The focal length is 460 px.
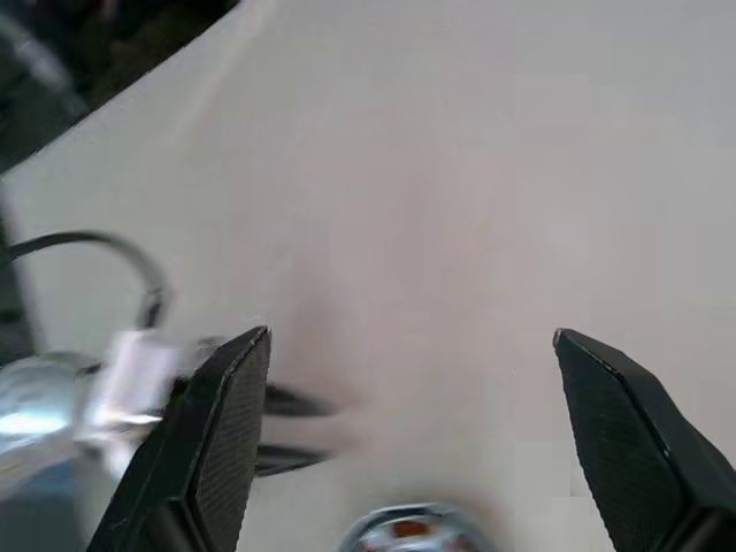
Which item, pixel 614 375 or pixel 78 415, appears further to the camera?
pixel 78 415

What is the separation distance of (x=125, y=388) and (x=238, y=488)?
0.17 meters

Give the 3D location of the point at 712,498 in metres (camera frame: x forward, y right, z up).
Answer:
(0.060, 0.046, -0.030)

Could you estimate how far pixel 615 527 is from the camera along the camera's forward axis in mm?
76

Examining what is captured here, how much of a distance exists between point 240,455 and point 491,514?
0.18 m

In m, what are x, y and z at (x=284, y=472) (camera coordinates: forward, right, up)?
(0.254, -0.045, -0.111)

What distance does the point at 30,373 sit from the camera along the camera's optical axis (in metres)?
0.23

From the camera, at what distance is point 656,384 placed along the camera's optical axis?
0.08m

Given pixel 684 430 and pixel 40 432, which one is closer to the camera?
pixel 684 430

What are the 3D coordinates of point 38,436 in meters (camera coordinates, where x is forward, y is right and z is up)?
(0.221, -0.161, -0.080)

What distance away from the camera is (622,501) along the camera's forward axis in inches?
2.94

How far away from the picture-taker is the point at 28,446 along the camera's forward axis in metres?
0.22

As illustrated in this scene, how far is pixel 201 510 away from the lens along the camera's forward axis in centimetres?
6.3

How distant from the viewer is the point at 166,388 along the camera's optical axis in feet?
0.73

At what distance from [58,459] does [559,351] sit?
248mm

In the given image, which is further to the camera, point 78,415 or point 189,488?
point 78,415

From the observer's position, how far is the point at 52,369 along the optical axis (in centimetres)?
23.4

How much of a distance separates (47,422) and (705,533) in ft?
0.85

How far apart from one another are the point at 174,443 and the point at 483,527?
7.91 inches

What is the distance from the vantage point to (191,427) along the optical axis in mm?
70

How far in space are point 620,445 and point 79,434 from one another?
0.767 feet
